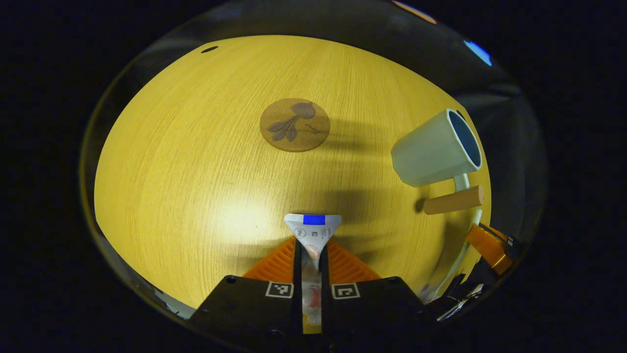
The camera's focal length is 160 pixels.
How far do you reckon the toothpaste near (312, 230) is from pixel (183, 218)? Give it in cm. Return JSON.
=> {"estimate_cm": 14.4}
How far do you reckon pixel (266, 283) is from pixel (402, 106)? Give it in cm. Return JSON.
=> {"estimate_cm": 34.1}
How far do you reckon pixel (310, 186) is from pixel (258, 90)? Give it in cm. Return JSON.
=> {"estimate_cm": 16.9}
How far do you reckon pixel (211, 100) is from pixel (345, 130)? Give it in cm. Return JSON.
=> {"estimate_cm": 19.5}
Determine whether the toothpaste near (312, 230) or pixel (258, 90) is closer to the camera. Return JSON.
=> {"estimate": "toothpaste near (312, 230)"}
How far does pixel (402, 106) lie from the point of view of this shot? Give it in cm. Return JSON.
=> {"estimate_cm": 23.1}
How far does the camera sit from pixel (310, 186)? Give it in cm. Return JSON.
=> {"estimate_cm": 16.3}
